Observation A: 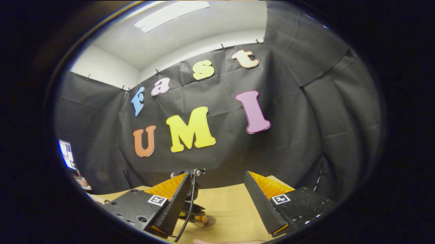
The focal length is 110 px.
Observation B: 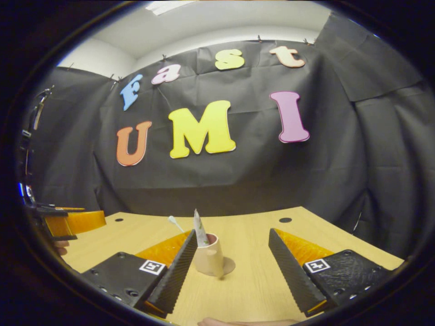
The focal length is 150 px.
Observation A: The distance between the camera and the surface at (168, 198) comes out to seven centimetres.
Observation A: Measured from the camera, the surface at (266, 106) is sixty-two centimetres away.
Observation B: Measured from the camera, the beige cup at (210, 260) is twenty-four centimetres away.
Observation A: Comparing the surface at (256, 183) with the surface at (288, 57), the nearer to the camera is the surface at (256, 183).
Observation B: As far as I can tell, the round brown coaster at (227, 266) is twenty-eight centimetres from the camera.
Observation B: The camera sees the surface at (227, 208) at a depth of sixty-eight centimetres.
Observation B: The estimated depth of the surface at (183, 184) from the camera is seventy centimetres.
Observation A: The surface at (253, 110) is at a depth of sixty-four centimetres.
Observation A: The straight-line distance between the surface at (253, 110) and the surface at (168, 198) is sixty-five centimetres.
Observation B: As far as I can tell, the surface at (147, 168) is seventy-four centimetres from the camera.
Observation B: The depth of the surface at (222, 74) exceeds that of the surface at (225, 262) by forty-seven centimetres.
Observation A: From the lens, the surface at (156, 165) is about sixty-nine centimetres away.
